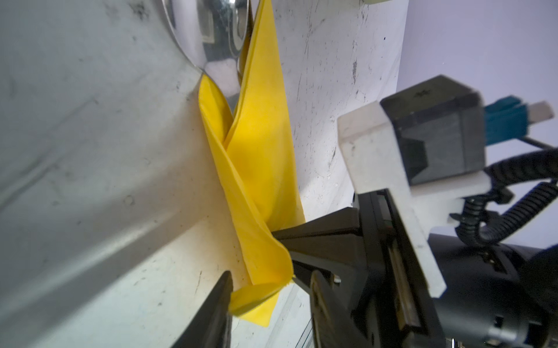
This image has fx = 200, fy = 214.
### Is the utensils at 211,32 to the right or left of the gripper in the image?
Left

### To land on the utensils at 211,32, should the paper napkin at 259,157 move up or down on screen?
Up

